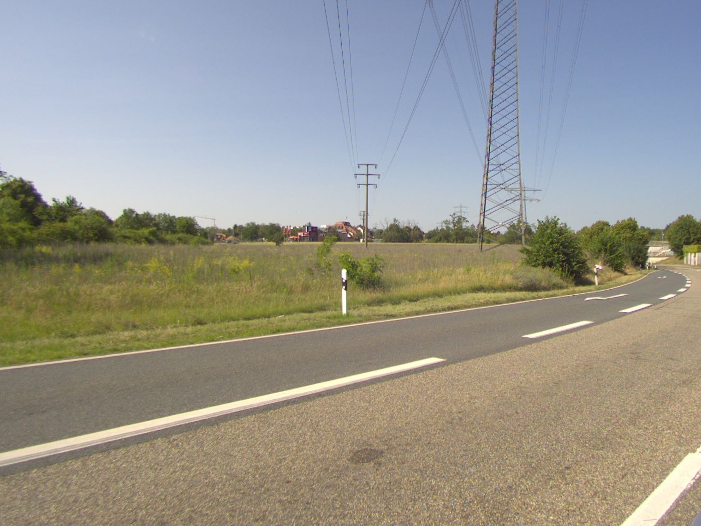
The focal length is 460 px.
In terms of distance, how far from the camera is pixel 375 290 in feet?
51.6

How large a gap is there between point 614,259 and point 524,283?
33.4 m

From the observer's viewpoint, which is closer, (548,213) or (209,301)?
(209,301)

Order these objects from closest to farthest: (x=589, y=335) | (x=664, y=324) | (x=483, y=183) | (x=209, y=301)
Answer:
(x=589, y=335), (x=664, y=324), (x=209, y=301), (x=483, y=183)

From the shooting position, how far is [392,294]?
48.4ft

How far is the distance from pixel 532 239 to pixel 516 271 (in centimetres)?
689

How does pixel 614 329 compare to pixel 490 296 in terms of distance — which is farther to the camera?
pixel 490 296

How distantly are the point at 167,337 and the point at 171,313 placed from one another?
2.87 meters

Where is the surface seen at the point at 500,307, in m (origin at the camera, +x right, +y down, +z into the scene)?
(4.37, 1.25, 13.13)

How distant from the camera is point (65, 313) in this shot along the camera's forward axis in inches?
428

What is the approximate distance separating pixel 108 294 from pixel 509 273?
1670 centimetres

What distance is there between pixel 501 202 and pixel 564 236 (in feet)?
116

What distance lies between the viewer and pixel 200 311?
456 inches

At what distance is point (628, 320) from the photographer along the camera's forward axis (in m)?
10.5

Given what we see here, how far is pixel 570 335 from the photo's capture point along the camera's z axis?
849cm

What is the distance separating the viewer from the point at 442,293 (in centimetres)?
1597

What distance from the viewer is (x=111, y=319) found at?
977 cm

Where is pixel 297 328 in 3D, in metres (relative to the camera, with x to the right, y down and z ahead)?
(-1.06, 1.27, 9.30)

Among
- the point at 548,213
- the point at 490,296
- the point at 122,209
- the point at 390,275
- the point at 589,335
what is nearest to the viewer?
the point at 589,335

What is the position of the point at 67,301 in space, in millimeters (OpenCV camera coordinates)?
(-6831, 898, 11491)

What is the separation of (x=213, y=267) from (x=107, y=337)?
15.1m

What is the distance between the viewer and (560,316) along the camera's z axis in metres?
11.2

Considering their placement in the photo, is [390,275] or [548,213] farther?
[548,213]
